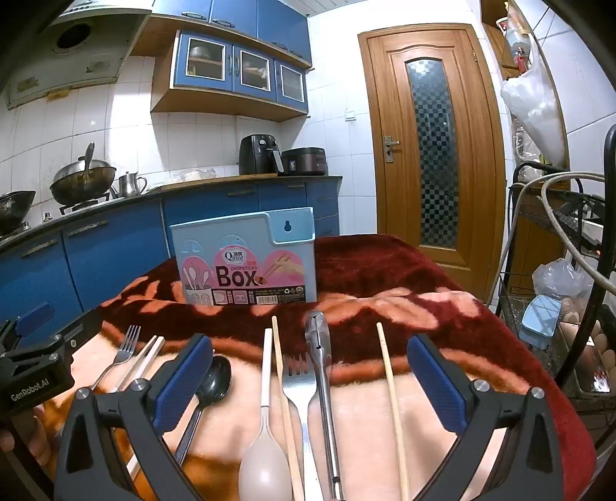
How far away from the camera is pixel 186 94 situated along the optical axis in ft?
2.733

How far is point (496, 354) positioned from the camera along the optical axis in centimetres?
14.5

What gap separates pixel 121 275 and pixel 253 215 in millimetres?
647

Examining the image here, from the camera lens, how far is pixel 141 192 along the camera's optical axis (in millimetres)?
903

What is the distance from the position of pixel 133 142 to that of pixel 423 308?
1414 millimetres

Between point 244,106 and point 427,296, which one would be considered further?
point 244,106

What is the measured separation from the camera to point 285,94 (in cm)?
128.9

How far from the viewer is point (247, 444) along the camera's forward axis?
108 millimetres

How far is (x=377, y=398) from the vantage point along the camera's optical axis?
0.445 ft

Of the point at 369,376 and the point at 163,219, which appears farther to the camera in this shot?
the point at 163,219

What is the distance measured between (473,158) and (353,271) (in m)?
1.306

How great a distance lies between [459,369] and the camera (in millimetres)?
69

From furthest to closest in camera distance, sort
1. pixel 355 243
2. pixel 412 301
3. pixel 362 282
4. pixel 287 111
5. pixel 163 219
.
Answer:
1. pixel 287 111
2. pixel 163 219
3. pixel 355 243
4. pixel 362 282
5. pixel 412 301

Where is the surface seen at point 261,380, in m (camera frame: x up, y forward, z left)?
(-0.082, 0.155, 0.034)

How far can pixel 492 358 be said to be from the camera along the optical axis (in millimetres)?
142

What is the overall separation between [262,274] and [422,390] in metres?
0.209

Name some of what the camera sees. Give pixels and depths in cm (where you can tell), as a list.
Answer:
- beige spoon (265, 455): 9.8 cm
- steel handle (322, 370): 15.9 cm
- wooden chopstick (286, 414): 12.8 cm
- dark spoon (212, 385): 13.9 cm
- wire rack (579, 352)

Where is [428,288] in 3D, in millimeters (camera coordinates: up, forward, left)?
(-29, 304, -169)
